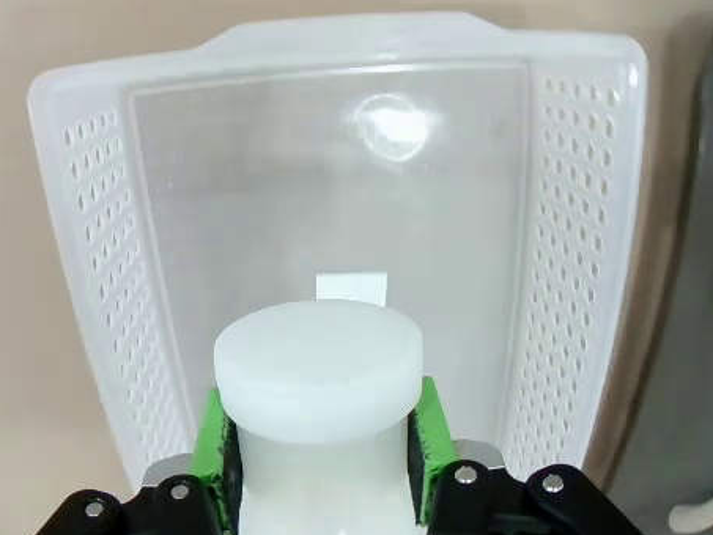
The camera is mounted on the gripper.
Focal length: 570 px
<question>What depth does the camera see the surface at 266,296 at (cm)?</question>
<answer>It's about 27.8 cm away.</answer>
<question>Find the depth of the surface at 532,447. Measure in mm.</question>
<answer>Somewhere near 297 mm.</answer>
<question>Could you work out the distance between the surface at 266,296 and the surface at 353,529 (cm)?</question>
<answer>About 16.1 cm apart.</answer>
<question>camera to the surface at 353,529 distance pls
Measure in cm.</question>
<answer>Roughly 13.1 cm from the viewpoint.</answer>
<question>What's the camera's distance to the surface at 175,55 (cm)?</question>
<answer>16.1 cm, roughly.</answer>
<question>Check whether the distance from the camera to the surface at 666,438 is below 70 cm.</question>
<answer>Yes.</answer>
